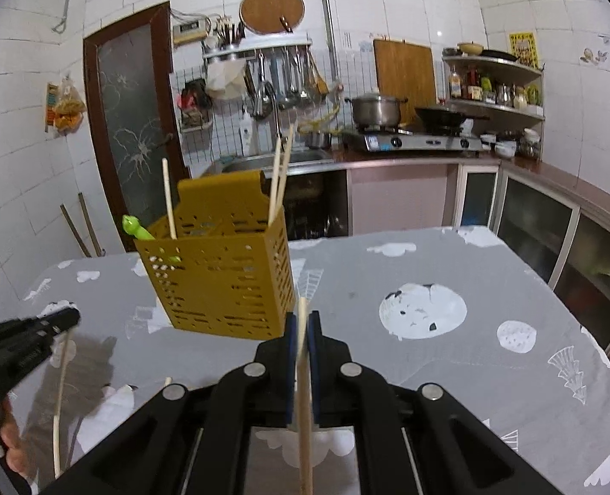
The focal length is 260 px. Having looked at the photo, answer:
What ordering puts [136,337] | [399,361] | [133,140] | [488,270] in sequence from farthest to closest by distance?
1. [133,140]
2. [488,270]
3. [136,337]
4. [399,361]

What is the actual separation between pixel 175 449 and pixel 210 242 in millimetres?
193

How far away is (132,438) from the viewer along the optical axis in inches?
1.57

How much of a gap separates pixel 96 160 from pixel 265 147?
1.149 m

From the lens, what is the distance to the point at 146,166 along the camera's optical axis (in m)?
1.369

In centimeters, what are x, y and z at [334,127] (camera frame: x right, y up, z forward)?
(17.5, 69.6, 140.6)

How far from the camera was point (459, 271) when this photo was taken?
33.6cm

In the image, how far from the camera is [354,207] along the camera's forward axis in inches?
43.49

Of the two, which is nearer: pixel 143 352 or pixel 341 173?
pixel 143 352

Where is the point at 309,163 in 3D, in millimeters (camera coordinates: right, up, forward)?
(17, 327, 989)

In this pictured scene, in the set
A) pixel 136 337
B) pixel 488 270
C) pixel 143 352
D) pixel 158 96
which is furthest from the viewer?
pixel 158 96

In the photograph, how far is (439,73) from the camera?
1320 millimetres

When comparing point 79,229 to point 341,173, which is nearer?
point 341,173

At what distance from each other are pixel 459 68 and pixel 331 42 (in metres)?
0.905

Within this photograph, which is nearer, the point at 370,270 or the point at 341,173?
the point at 370,270

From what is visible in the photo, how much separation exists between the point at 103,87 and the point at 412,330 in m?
1.929

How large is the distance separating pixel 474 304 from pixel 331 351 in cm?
28.2

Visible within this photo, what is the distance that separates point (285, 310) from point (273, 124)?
4.295 ft

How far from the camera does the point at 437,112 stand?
1101mm

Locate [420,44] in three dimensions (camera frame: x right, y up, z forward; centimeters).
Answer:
(76.3, 133.8, 121.5)

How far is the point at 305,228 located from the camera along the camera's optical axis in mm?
1444

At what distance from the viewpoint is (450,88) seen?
135.1 cm

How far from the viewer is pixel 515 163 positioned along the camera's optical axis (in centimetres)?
101.3
